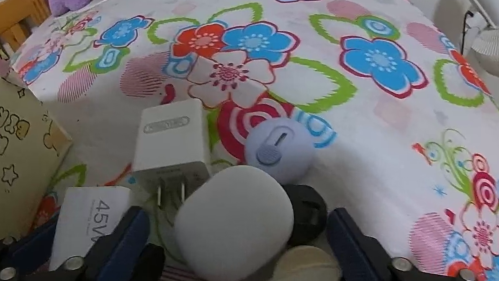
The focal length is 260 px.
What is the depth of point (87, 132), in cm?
17.7
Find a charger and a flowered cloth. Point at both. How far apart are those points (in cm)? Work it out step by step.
Charger: at (173, 147), depth ≈ 12.8 cm
Flowered cloth: at (417, 150), depth ≈ 13.3 cm
Gap across the image ≈ 14.6 cm
Depth gap = 13.3 − 12.8 = 0.5 cm
Straight-line distance = √(gap across the image² + depth gap²) = √(14.6² + 0.5²) = 14.6 cm
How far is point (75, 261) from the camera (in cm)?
6.8
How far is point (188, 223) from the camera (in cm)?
10.6
